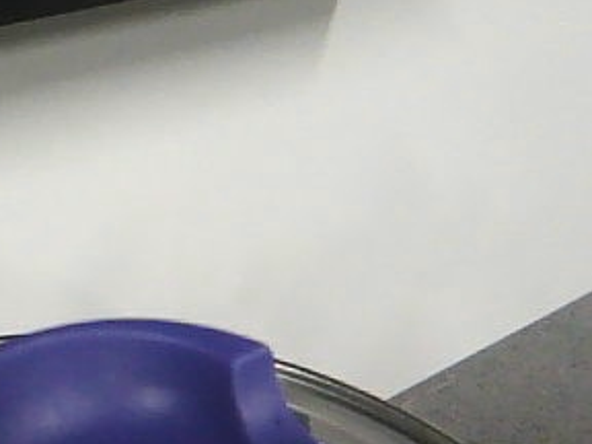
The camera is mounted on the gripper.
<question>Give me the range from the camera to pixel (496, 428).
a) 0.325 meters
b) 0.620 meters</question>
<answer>b</answer>
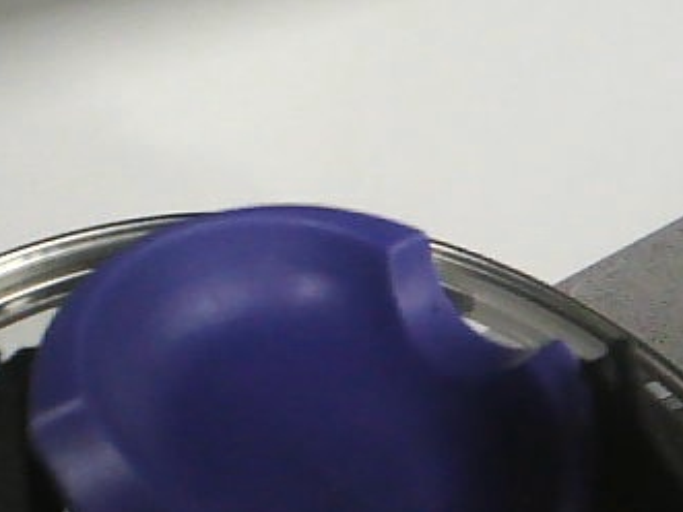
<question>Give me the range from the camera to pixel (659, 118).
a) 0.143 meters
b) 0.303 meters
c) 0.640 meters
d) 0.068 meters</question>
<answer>c</answer>
